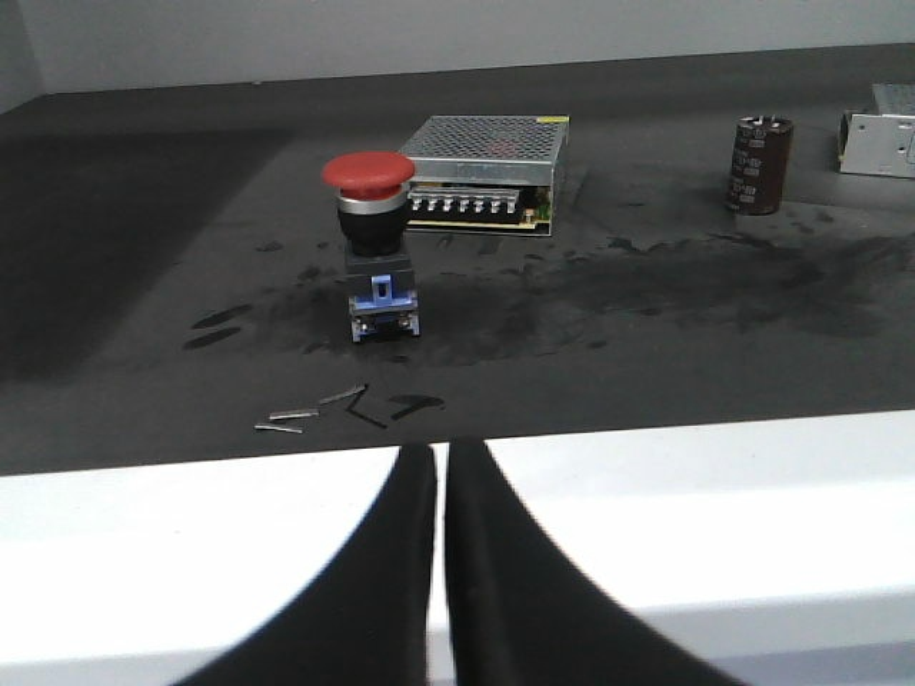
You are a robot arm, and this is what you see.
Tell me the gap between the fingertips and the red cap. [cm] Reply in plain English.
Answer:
Approximately 18.6 centimetres.
